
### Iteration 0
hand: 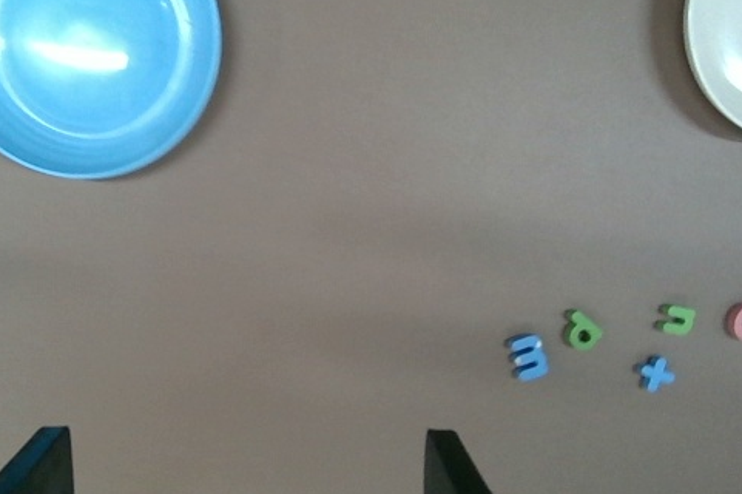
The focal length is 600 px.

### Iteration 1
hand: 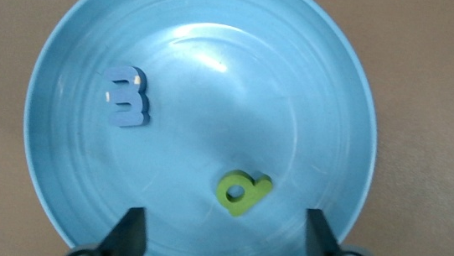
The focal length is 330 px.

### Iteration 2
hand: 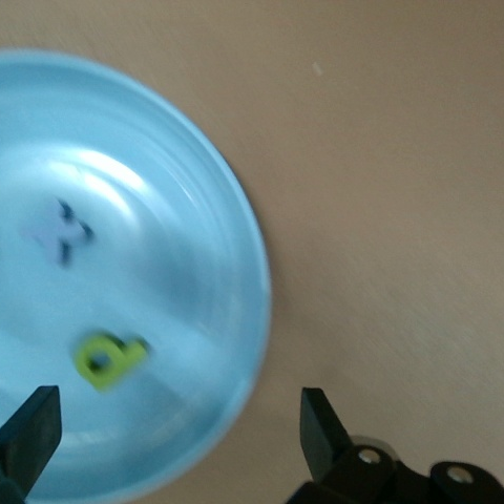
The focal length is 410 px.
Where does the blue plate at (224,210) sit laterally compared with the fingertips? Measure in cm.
1.8 centimetres right.

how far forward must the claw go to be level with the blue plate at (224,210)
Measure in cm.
1.7 centimetres.

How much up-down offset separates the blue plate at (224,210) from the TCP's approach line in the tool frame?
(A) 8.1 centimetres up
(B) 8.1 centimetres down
(A)

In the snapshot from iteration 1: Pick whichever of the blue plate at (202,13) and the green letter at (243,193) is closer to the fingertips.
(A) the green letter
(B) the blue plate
(A)

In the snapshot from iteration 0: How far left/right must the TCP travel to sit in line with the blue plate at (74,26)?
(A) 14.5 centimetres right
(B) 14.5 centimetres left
(B)

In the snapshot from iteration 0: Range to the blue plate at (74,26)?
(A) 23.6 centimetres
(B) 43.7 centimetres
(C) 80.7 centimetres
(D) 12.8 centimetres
(B)

